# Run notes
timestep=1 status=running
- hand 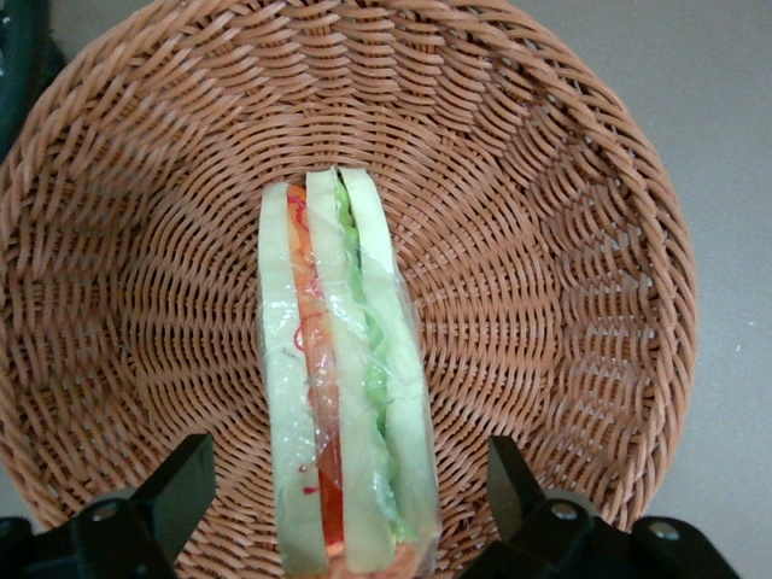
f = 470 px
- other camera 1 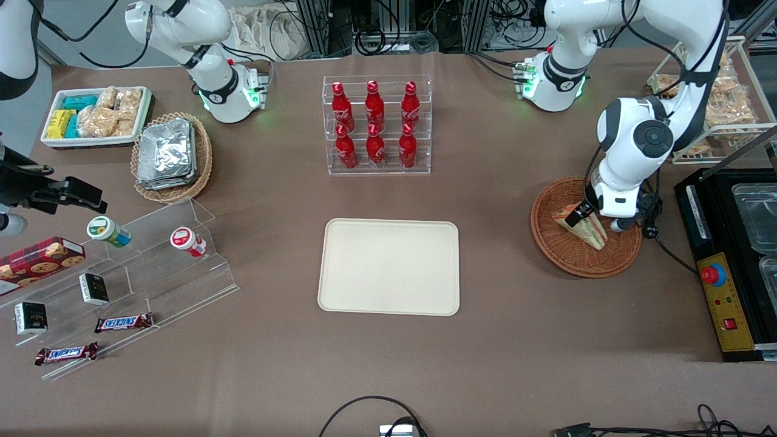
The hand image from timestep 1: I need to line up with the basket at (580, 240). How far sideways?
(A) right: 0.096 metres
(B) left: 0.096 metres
A
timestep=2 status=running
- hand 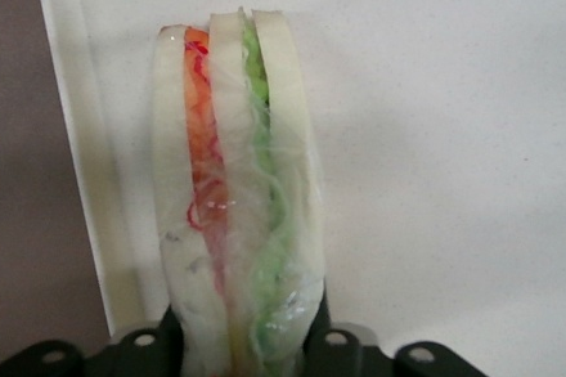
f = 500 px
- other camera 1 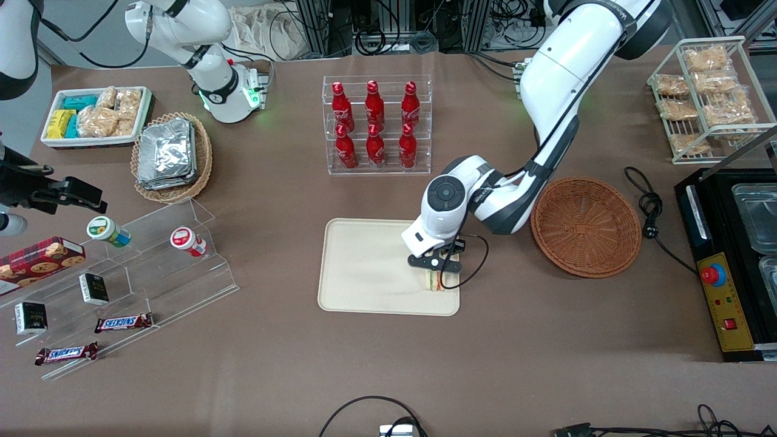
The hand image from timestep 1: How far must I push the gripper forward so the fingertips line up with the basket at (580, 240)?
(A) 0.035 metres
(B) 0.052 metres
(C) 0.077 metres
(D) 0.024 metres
B
